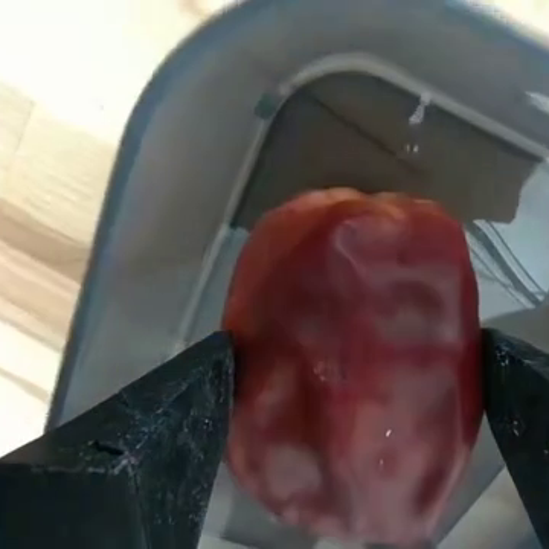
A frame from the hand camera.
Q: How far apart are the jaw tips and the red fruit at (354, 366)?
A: 1.6 cm
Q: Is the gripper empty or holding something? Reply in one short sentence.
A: The gripper is holding something between its fingers.
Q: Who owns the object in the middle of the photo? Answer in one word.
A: Unknown
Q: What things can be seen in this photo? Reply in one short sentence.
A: A shiny red fruit-like object, two black gripper fingers, a grey container and a light wooden surface are in view.
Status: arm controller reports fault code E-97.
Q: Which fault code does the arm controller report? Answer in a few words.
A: Fault code E-97
